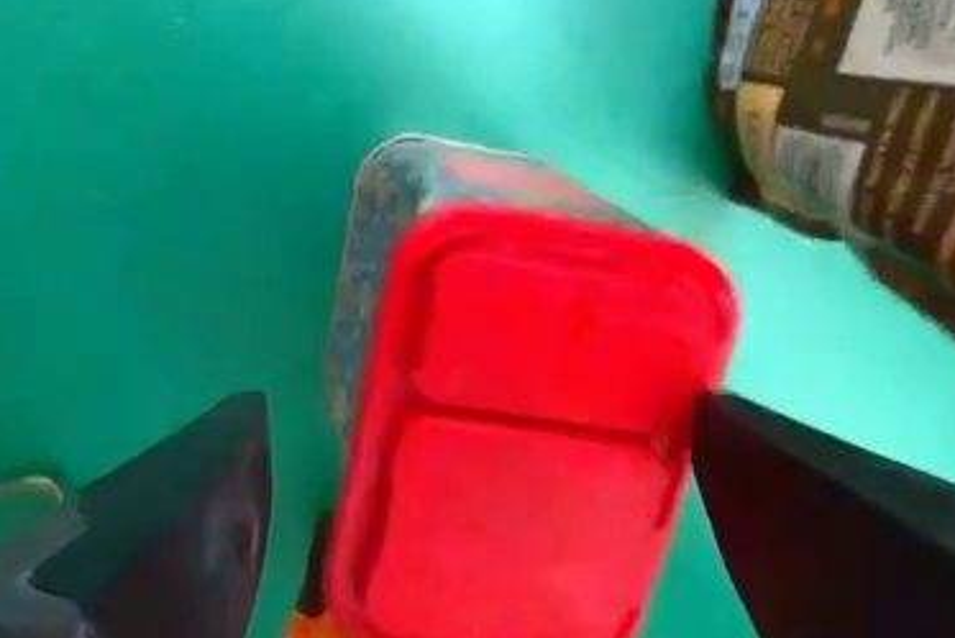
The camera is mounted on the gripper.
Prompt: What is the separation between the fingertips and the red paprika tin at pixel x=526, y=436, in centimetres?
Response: 0.9

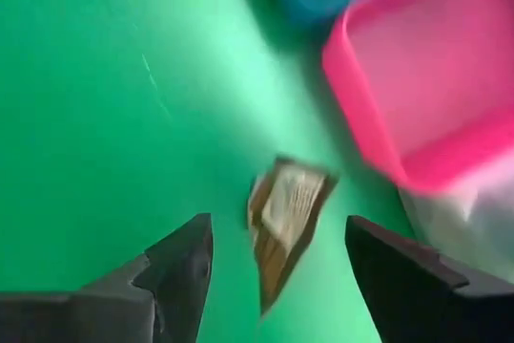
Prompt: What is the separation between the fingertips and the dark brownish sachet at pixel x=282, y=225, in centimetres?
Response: 6.7

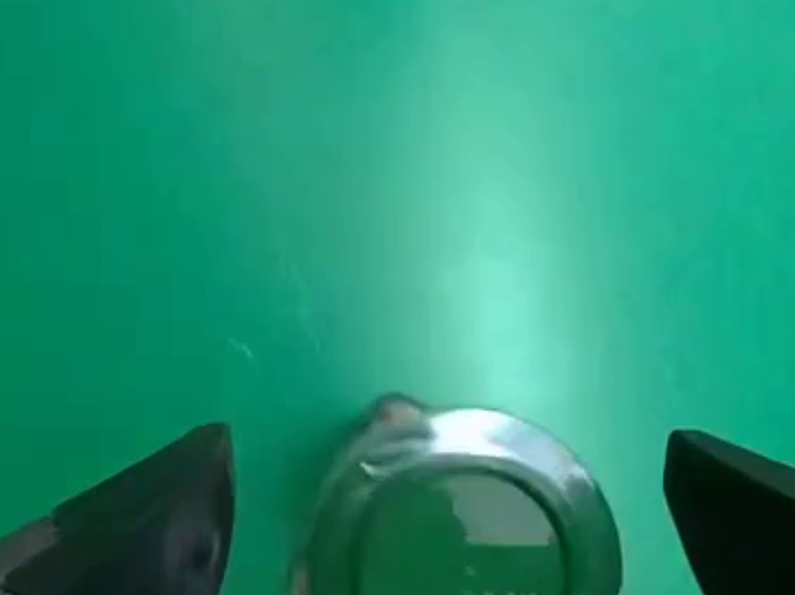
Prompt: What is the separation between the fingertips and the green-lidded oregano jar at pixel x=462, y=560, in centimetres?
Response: 1.8

